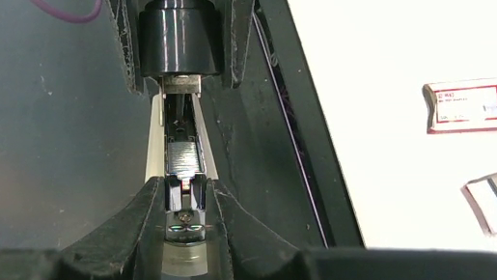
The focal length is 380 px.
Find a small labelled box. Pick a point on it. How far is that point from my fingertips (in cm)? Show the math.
Where the fingertips would meet: at (185, 185), depth ≈ 14.9 cm
Small labelled box: at (461, 105), depth ≈ 28.9 cm
Ahead = object depth - fingertip depth = 28.9 - 14.9 = 14.0 cm
Right of the fingertips ≈ 21.0 cm
Down from the fingertips ≈ -4.3 cm
Total distance = sqrt(ahead^2 + right^2 + down^2) = sqrt(14.0^2 + 21.0^2 + (-4.3)^2) = 25.6 cm
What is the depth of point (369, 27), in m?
0.335
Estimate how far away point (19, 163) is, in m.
0.487
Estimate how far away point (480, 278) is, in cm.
3.2
